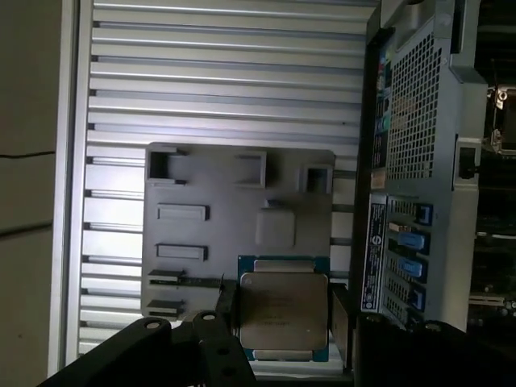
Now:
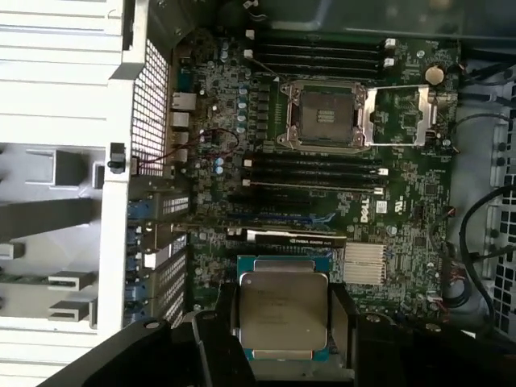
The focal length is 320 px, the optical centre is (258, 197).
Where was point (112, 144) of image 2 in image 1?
[462, 150]
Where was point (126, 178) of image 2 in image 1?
[476, 183]
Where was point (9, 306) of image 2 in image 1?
[191, 312]
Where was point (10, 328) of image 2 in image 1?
hidden
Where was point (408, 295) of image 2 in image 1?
out of view
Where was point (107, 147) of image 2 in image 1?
[460, 152]
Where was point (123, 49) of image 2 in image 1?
[451, 52]
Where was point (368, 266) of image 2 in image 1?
out of view
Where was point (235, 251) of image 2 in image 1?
hidden
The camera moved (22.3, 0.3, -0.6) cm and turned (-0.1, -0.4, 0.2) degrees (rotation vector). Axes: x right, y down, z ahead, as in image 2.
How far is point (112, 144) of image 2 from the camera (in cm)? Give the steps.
In image 1: (462, 150)
Lens distortion: small
Without the rotation = (462, 150) rotated by (0.1, 0.4, -0.2) degrees = (465, 148)
Disparity in x = 465 - 112 = 353 px
Pixels from centre = 465 - 258 = 207 px
Depth = (focal length * move right - pixels from centre * move ahead) / disparity = (320 * 22.3 - 207 * (-0.6)) / 353 = (7136 - (-124.2)) / 353 = 7260.2 / 353 = 20.6 cm
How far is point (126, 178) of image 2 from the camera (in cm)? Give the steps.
In image 1: (476, 183)
Lens distortion: small
Without the rotation = (476, 183) rotated by (0.1, 0.4, -0.2) degrees = (479, 182)
Disparity in x = 479 - 126 = 353 px
Pixels from centre = 479 - 258 = 221 px
Depth = (focal length * move right - pixels from centre * move ahead) / disparity = (320 * 22.3 - 221 * (-0.6)) / 353 = (7136 - (-132.6)) / 353 = 7268.6 / 353 = 20.6 cm
